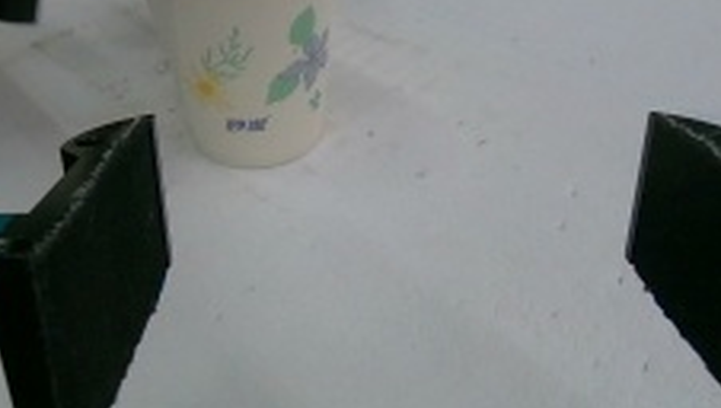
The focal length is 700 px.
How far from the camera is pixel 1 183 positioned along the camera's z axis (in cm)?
25.6

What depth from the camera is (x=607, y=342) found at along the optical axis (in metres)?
0.204

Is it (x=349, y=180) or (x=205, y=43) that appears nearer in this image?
(x=205, y=43)

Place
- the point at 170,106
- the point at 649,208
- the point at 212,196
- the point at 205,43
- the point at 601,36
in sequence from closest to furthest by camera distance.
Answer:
the point at 649,208 → the point at 205,43 → the point at 212,196 → the point at 170,106 → the point at 601,36

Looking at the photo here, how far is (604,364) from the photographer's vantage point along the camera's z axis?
0.198 meters

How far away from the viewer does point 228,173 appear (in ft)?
0.857

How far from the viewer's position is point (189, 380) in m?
0.193

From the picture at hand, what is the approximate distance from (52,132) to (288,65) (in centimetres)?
11.2

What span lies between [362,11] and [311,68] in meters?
0.128

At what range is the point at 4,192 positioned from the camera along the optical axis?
0.252 metres

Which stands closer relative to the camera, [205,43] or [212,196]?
[205,43]

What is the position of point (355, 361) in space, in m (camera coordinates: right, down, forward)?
(-0.001, 0.045, 0.198)

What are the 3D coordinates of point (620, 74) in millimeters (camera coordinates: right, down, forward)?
(117, -59, 315)

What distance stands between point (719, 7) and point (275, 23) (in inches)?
10.30

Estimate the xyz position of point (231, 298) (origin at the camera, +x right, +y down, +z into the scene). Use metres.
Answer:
(-0.040, 0.029, 0.216)

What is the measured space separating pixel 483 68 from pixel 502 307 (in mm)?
141

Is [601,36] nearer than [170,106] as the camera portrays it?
No

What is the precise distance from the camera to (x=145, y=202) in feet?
0.333

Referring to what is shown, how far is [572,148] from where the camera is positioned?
0.273 metres

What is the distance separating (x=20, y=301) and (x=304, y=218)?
0.173 m

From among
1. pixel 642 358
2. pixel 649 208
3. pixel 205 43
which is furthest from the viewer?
pixel 205 43

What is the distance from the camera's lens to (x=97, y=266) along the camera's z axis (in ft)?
0.276
